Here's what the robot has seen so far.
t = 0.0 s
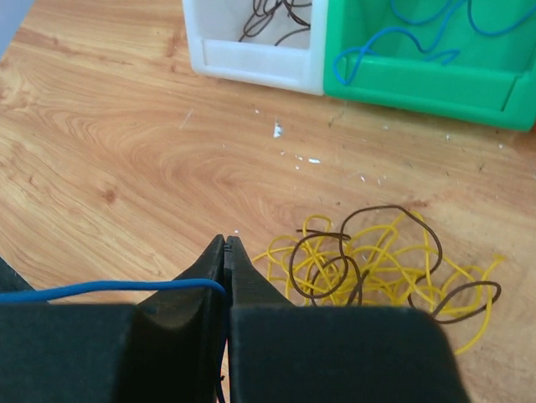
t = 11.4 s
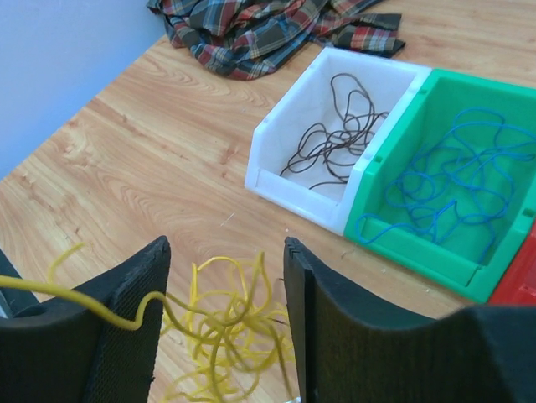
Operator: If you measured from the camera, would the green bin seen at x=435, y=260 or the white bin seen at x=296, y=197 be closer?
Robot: That's the green bin.
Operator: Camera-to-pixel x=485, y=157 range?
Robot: About 38.0 centimeters.
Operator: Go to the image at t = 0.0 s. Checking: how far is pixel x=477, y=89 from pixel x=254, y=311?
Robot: I'd say 21.6 centimeters.
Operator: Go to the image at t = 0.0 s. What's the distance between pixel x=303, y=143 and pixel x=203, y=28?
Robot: Looks like 12.4 centimeters.
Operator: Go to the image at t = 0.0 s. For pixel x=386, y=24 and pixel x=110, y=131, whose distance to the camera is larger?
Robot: Pixel x=110, y=131 is the more distant one.
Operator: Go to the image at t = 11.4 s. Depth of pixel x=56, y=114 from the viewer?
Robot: Close to 61.2 centimeters.
